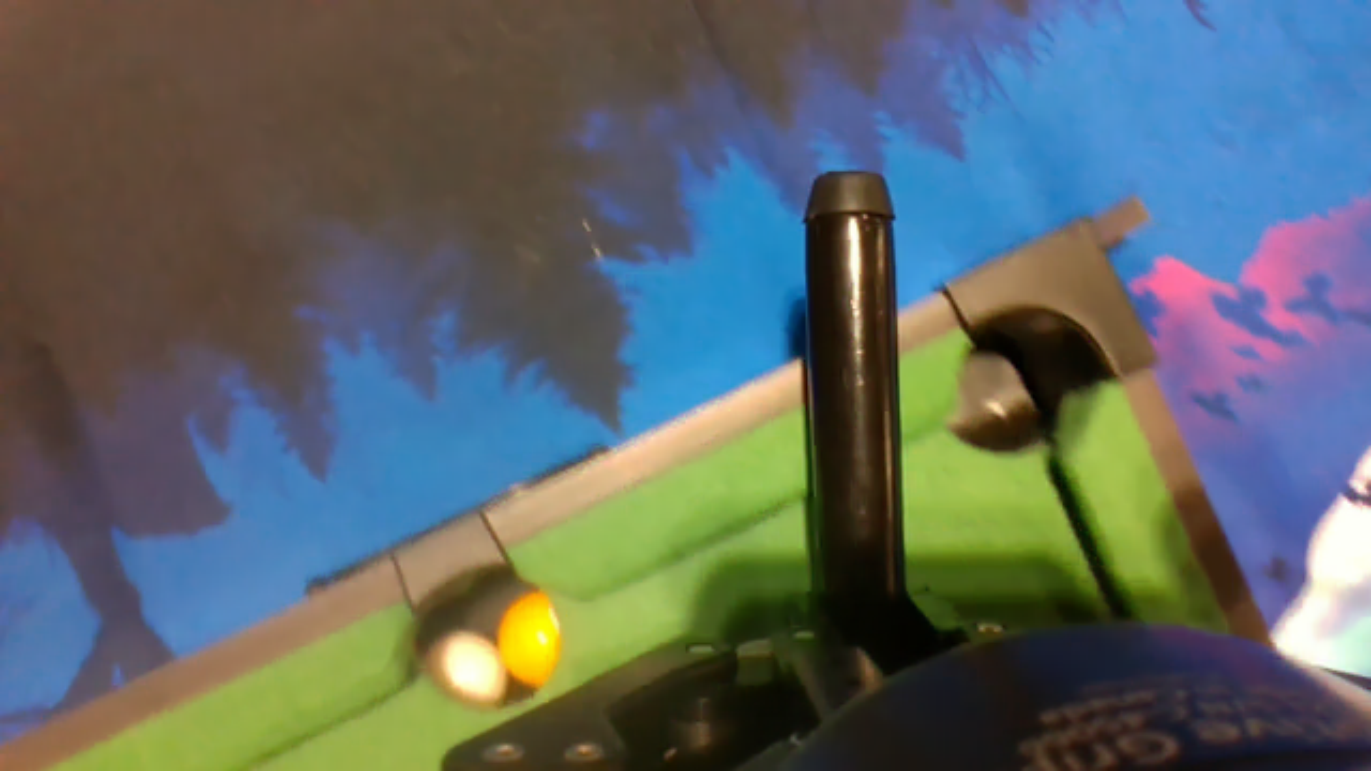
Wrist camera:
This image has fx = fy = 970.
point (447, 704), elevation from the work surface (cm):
5
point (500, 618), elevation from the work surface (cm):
5
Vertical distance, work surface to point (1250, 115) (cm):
0
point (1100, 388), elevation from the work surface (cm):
7
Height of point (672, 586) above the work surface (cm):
5
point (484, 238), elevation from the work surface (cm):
0
